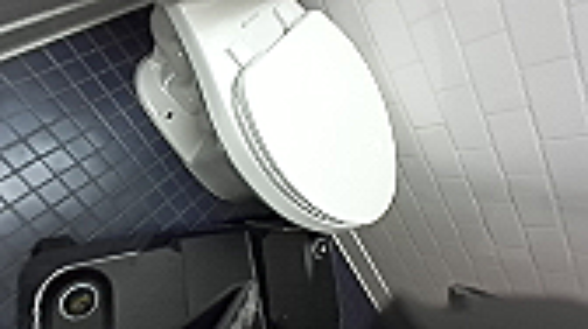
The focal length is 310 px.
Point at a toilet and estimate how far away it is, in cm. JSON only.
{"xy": [260, 96], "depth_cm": 51.9}
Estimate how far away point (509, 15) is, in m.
0.53
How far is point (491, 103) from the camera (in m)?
0.62
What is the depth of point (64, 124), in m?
0.74
